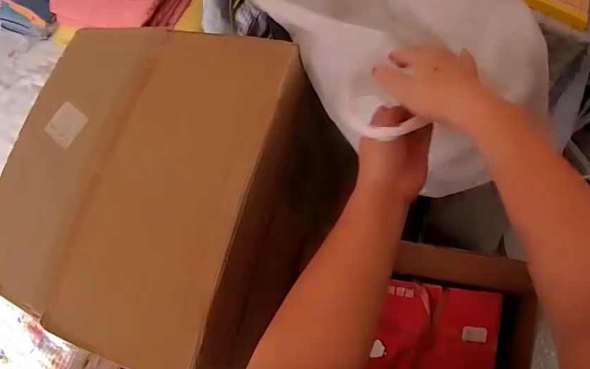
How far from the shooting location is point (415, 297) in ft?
3.19

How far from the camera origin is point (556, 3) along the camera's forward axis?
0.64 metres

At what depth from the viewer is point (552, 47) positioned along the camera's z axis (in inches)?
27.08

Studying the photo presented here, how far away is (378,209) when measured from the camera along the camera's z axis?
34.5 centimetres

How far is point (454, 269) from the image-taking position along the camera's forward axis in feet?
3.18

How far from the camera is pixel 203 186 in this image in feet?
1.67

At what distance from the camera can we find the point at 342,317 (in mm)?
296

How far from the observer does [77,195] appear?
0.53 metres

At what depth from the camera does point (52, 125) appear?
612 millimetres
